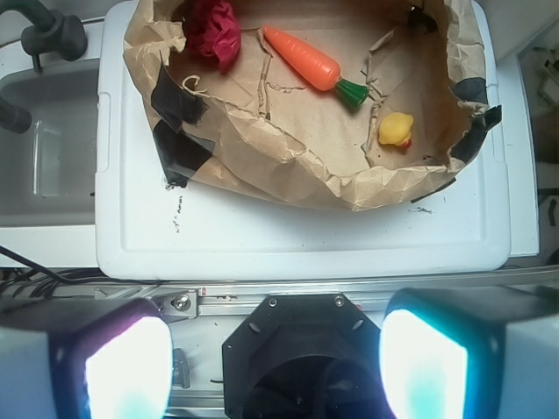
Q1. Quick check: how far is pixel <235, 33> from pixel <446, 214>? I need it in inches. A rough figure will do.
A1. 11 inches

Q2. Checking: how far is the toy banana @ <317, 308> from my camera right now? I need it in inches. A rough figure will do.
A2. I'd need a view that shows the toy banana, and this one doesn't.

Q3. Next, the distance between pixel <107, 84> and the white lid @ <289, 237>. I need it in inches. A rough figure will do.
A3. 10 inches

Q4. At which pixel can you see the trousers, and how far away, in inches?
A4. I can't see the trousers here.

